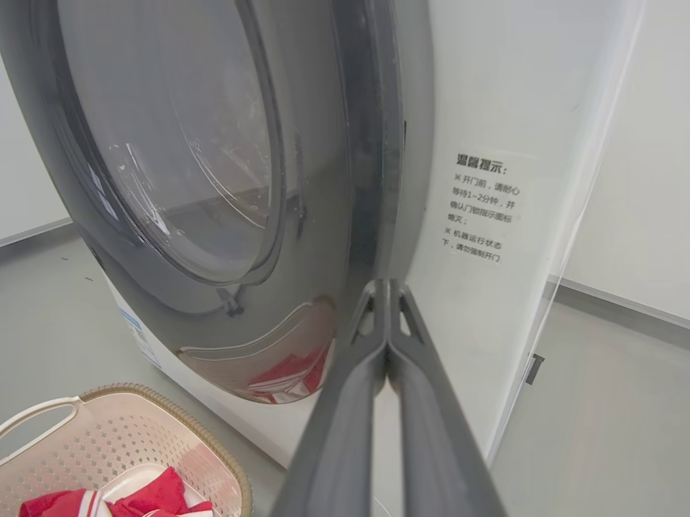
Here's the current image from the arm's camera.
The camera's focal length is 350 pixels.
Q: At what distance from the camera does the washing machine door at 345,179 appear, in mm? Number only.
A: 149
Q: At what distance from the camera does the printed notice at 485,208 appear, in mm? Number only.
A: 153
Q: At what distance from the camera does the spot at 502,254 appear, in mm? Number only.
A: 153
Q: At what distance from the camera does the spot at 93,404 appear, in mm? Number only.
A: 418
